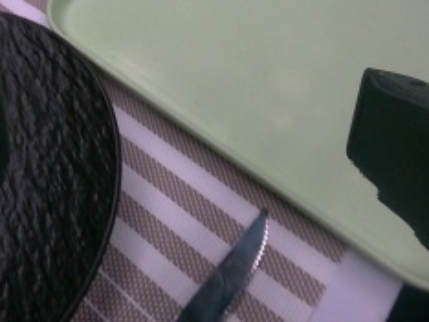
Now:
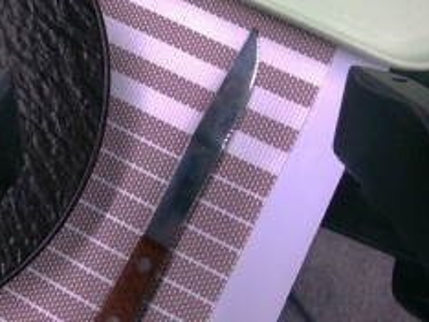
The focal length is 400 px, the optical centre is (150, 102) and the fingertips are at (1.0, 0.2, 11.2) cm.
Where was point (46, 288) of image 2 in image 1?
out of view
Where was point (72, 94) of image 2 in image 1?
[72, 231]
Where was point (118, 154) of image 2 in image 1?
[100, 309]
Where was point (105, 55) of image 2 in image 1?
[114, 201]
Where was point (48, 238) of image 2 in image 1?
out of view
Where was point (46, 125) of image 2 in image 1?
[37, 257]
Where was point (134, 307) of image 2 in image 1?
out of view
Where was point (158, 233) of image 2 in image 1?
out of view
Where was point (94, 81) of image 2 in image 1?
[97, 224]
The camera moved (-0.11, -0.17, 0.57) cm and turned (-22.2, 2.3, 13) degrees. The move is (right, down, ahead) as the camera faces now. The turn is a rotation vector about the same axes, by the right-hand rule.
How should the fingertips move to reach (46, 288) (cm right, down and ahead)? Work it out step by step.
Match in image 1: out of view, so can't triangulate
Depth ≈ 17.9 cm
Right of the camera = (x - centre x) · depth / focal length = (46 - 150) · 17.9 / 400 = -4.7 cm
Down from the camera = (y - centre y) · depth / focal length = (288 - 102) · 17.9 / 400 = 8.3 cm
From the fingertips = (right, down, depth) - fingertips = (-4.7, 8.3, 17.9) - (1.0, 0.2, 11.2) = (-5.7, 8.1, 6.7) cm
Between the fingers? no
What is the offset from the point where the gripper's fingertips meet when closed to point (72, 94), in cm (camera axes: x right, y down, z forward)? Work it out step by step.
Match in image 1: (72, 231)
Lens distortion: small
Without the rotation = (72, 231) rotated by (22.2, -2.3, -13) degrees = (72, 89)
Parallax in y = 89 - 94 = -5 px, too small to triangulate
Depth ≈ 17.3 cm
Right of the camera = (x - centre x) · depth / focal length = (72 - 150) · 17.3 / 400 = -3.4 cm
Down from the camera = (y - centre y) · depth / focal length = (94 - 102) · 17.3 / 400 = -0.3 cm
From the fingertips = (right, down, depth) - fingertips = (-3.4, -0.3, 17.3) - (1.0, 0.2, 11.2) = (-4.4, -0.5, 6.1) cm
Between the fingers? no
